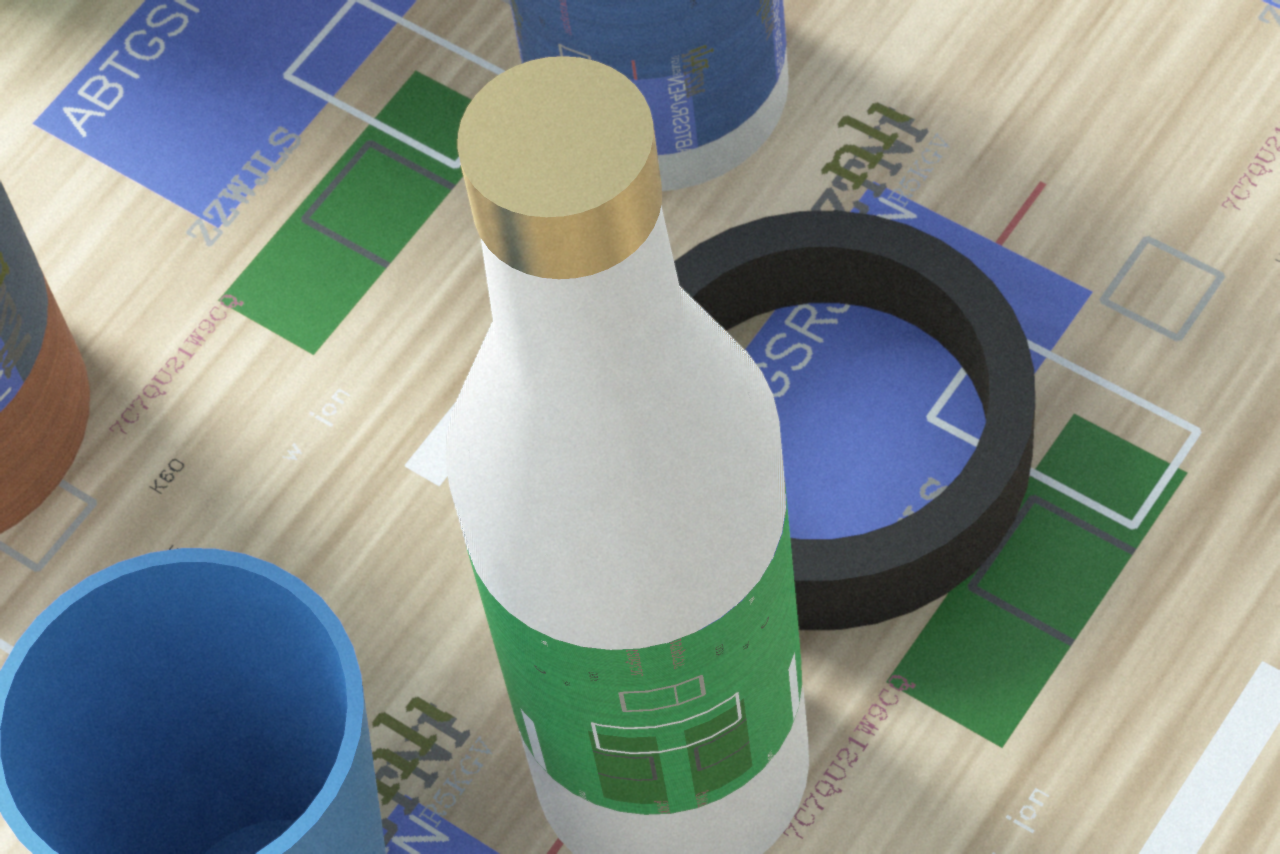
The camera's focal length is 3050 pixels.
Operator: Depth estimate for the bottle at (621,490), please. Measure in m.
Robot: around 0.513 m
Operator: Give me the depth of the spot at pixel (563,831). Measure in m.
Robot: around 0.645 m
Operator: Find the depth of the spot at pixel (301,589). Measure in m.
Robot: around 0.572 m
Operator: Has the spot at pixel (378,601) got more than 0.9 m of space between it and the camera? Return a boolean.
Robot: false
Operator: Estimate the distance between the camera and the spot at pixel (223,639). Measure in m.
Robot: around 0.599 m
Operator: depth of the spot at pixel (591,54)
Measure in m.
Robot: around 0.694 m
